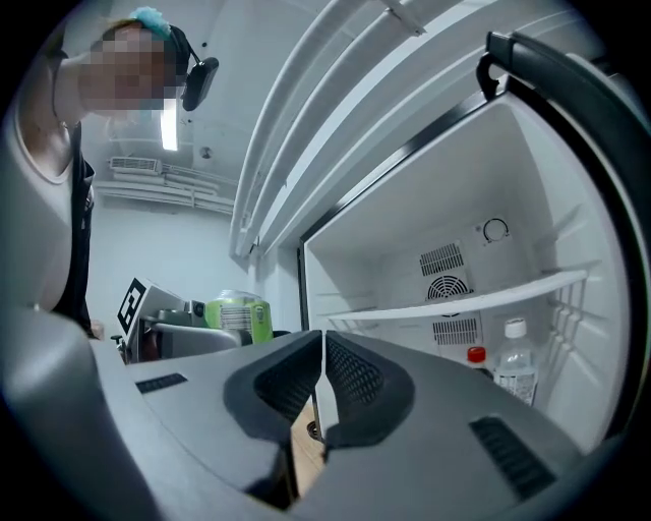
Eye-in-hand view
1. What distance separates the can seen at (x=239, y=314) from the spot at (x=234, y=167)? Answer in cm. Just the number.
292.5
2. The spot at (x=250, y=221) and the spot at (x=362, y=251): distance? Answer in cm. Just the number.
154.6
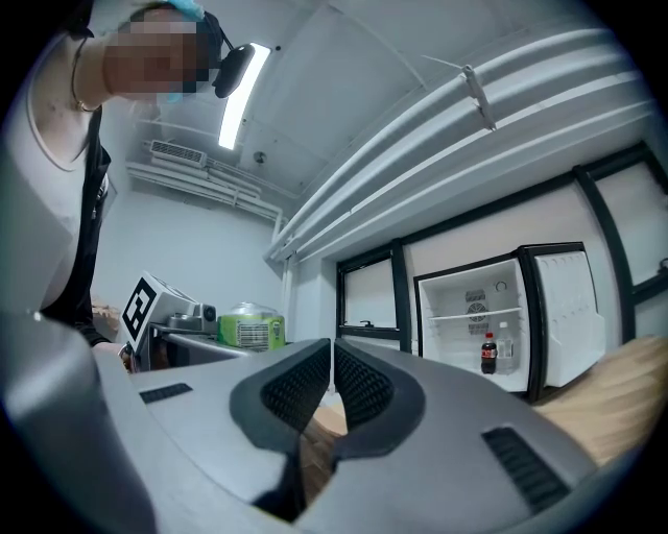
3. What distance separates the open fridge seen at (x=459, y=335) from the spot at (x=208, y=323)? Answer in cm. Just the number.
87.3
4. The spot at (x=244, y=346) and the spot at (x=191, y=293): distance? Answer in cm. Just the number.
243.1
